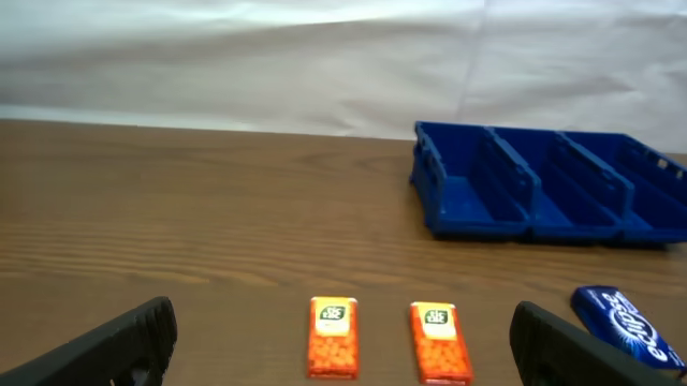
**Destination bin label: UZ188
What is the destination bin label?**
It is UZ188.

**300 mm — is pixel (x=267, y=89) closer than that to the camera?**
No.

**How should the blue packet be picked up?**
Gently, without crushing it.

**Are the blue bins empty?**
Yes, the blue bins look empty.

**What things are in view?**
Two orange Tic Tac boxes, a dark blue packet, joined blue bins, a wooden surface, a white sheet and dark gripper fingers.

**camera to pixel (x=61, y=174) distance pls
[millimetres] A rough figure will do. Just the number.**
456

